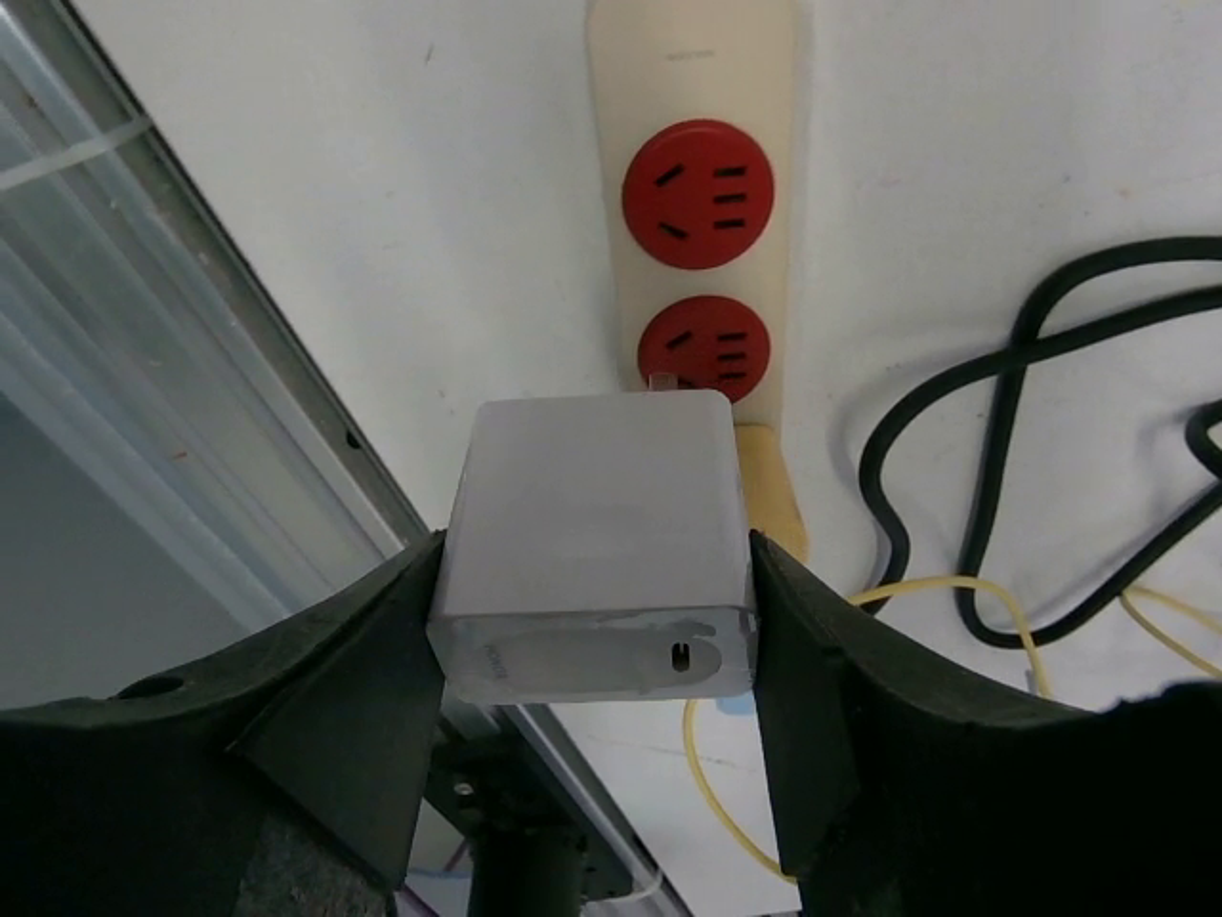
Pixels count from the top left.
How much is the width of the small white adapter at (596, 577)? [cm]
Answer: Probably around 5.2 cm.
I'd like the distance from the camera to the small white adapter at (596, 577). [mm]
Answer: About 124 mm from the camera.
